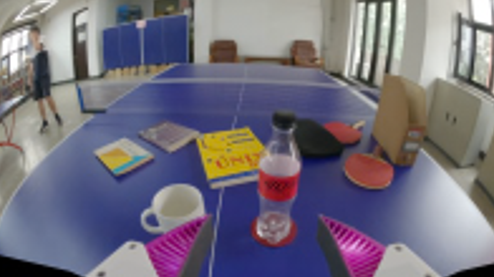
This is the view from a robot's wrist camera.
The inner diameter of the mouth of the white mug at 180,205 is 8.4 cm.
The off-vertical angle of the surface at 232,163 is 89 degrees.
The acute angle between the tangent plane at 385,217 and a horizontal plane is 0 degrees.
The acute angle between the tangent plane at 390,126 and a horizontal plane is 89 degrees.
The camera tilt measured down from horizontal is 28 degrees.
